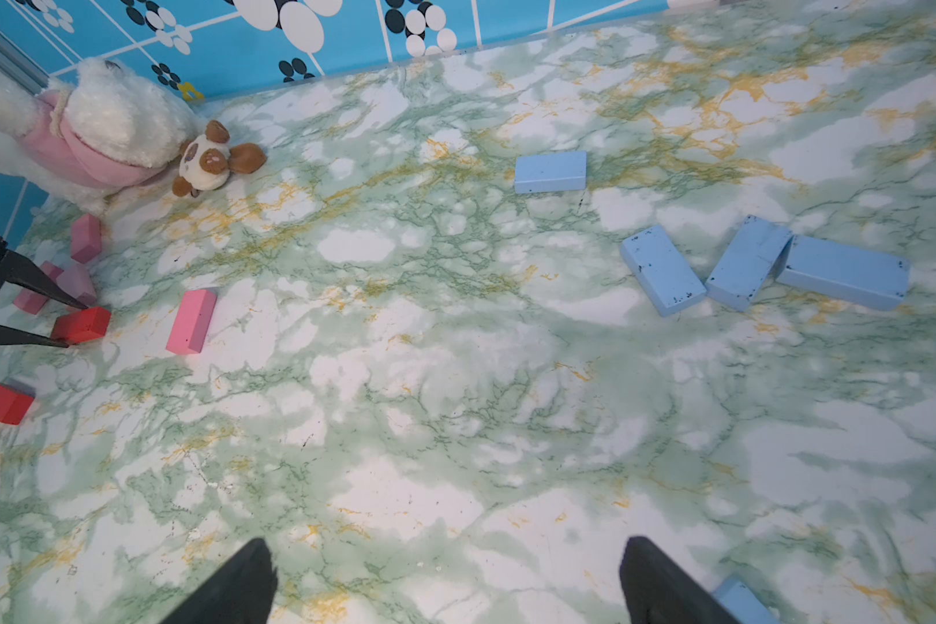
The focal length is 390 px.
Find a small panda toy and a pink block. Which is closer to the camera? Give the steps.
Small panda toy: pixel (210, 160), depth ≈ 43.6 cm
Pink block: pixel (194, 313), depth ≈ 37.9 cm
Depths: 37.9 < 43.6
Answer: pink block
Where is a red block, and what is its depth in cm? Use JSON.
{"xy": [2, 402], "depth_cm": 39.6}
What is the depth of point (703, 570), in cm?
21.9
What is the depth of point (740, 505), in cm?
22.6
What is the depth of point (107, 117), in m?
0.405
